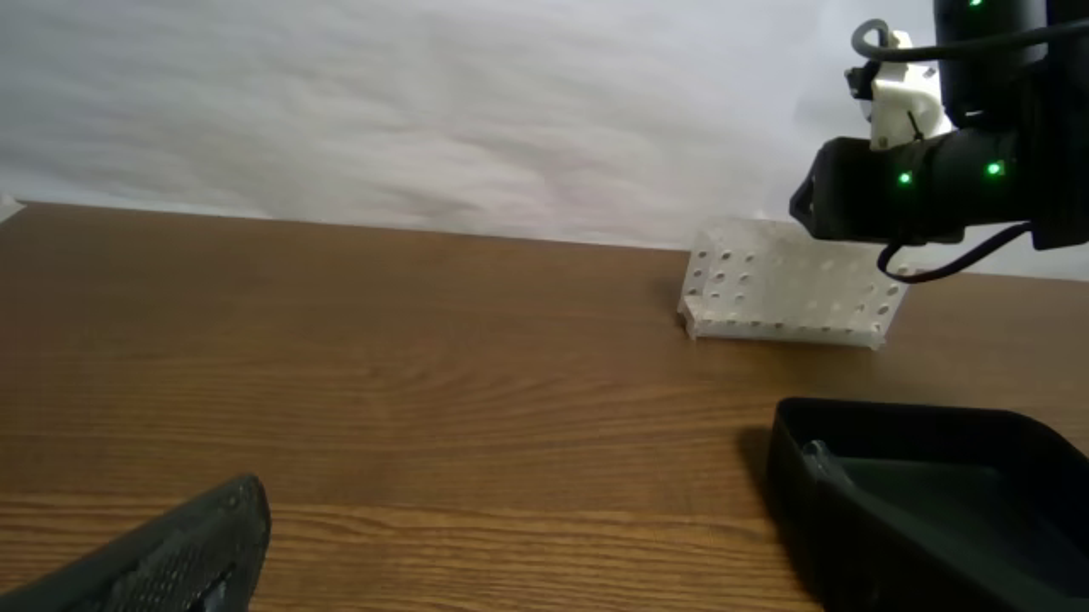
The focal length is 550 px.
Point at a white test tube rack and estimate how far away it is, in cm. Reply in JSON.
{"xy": [792, 298], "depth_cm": 46.9}
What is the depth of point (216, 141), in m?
0.574
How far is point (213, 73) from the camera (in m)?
0.542
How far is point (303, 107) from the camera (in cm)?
55.9
